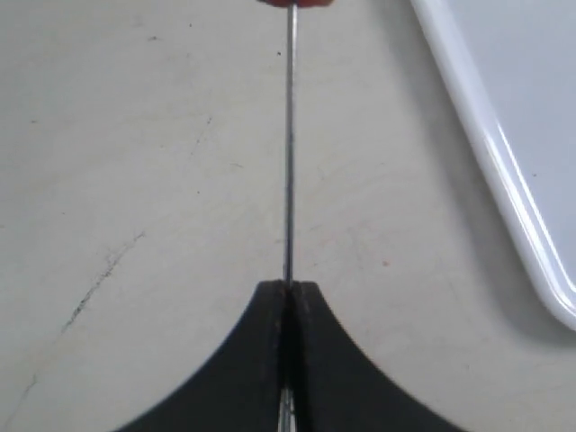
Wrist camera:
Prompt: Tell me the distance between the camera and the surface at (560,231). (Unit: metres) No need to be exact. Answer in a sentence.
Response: From the look of it, the surface at (560,231) is 0.21 meters from the camera.

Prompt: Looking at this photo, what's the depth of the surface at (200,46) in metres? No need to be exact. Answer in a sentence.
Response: In this image, the depth of the surface at (200,46) is roughly 0.25 meters.

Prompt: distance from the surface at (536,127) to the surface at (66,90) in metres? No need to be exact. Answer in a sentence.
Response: The Euclidean distance from the surface at (536,127) to the surface at (66,90) measures 0.25 meters.

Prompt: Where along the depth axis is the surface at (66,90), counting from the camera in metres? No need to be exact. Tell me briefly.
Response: The depth of the surface at (66,90) is 0.25 meters.

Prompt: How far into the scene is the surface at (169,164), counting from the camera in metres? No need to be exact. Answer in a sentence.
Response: The photo places the surface at (169,164) at a depth of 0.24 meters.

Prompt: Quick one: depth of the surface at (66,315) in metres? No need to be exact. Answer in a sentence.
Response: From the viewpoint of this photo, the surface at (66,315) is 0.23 meters away.

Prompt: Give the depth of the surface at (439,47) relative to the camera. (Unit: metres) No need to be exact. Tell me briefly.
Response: The surface at (439,47) sits 0.22 meters from the camera.

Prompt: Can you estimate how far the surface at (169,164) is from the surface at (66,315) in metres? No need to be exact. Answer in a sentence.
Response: Taking depth into account, the surface at (66,315) and the surface at (169,164) are 0.09 meters apart.

